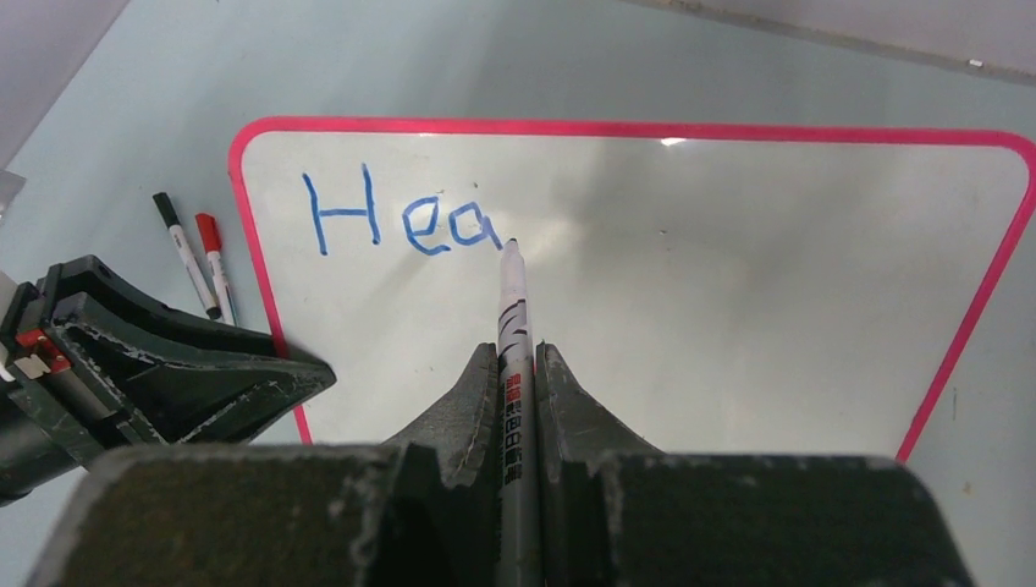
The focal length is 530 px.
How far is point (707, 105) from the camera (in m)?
0.487
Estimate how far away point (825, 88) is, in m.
0.487
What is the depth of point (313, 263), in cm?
26.1
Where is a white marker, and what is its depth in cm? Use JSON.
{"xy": [516, 343], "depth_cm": 13.1}
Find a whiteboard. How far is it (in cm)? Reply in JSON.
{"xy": [764, 263], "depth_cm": 24.2}
